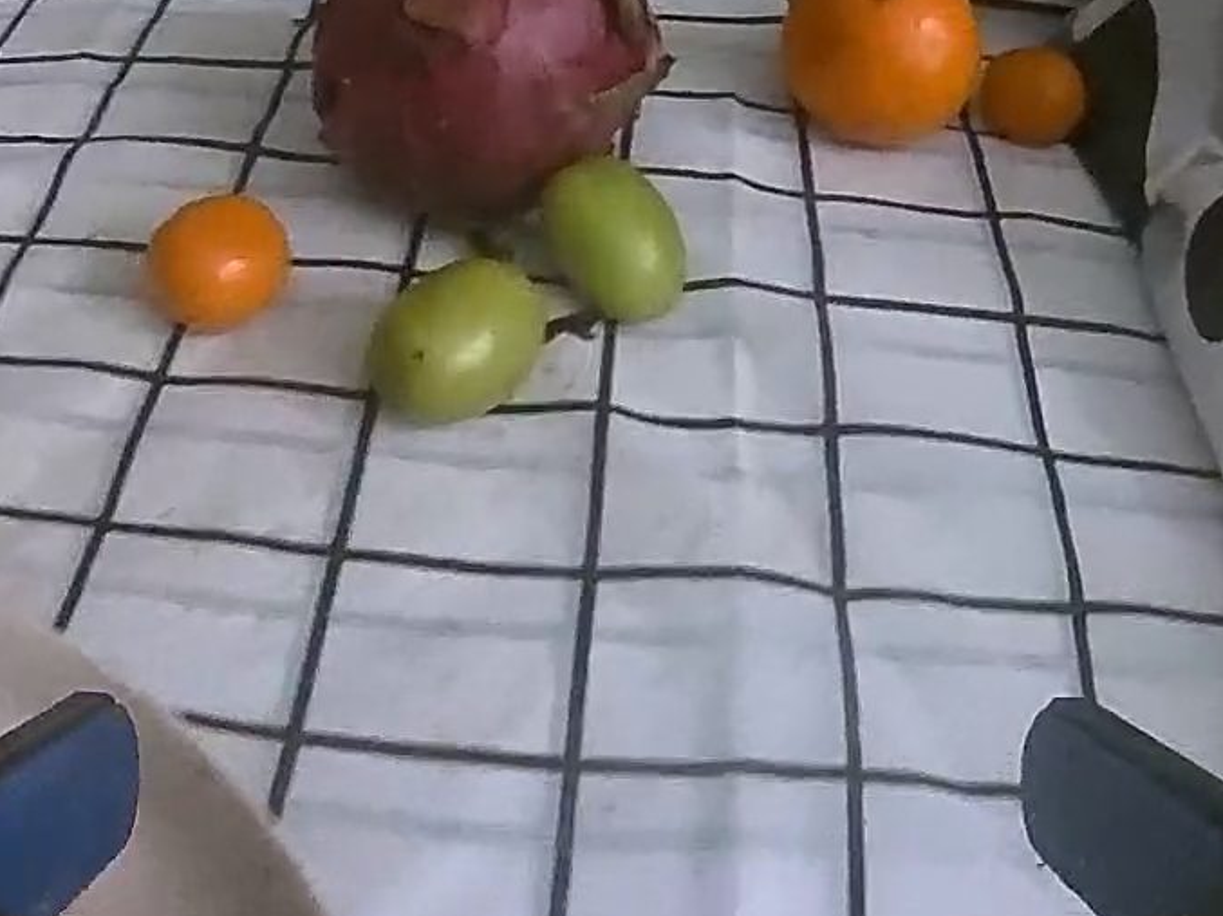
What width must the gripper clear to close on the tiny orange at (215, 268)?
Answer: 3.1 cm, roughly.
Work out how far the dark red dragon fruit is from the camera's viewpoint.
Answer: The dark red dragon fruit sits about 27.1 cm away.
